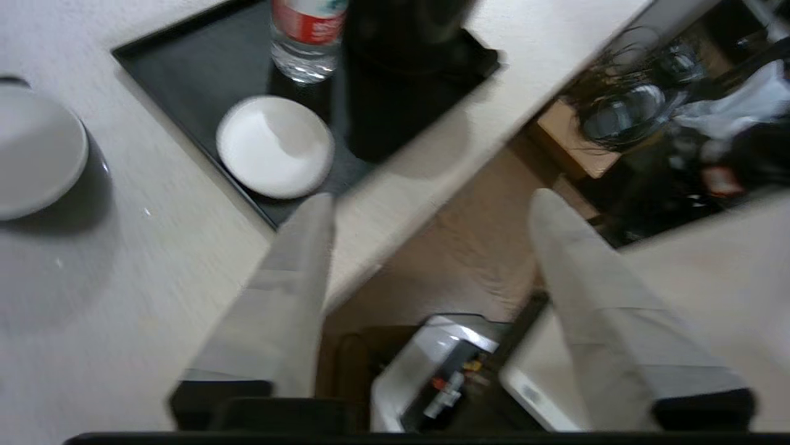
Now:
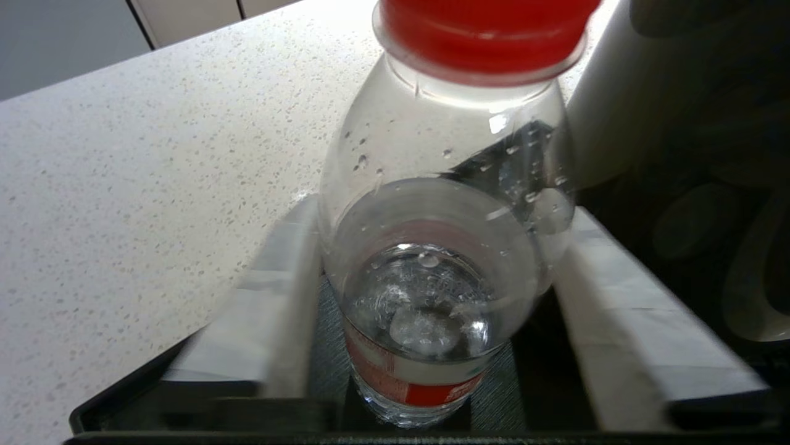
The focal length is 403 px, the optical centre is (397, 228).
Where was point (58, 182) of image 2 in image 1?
out of view
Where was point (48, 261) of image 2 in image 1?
out of view
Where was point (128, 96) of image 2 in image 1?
out of view
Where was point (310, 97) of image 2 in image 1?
out of view
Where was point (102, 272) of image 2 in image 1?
out of view
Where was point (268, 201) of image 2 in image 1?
out of view
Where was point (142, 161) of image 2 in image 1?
out of view
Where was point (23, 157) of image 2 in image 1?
out of view
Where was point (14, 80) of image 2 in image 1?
out of view
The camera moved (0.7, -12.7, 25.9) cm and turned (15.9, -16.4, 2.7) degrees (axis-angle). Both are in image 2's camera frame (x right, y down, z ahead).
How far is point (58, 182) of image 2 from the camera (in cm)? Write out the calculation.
Same point in image 1: out of view, so can't triangulate
Depth by eye: about 31.4 cm
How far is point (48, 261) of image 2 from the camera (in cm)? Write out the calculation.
Same point in image 1: out of view, so can't triangulate
Depth by eye: about 27.8 cm
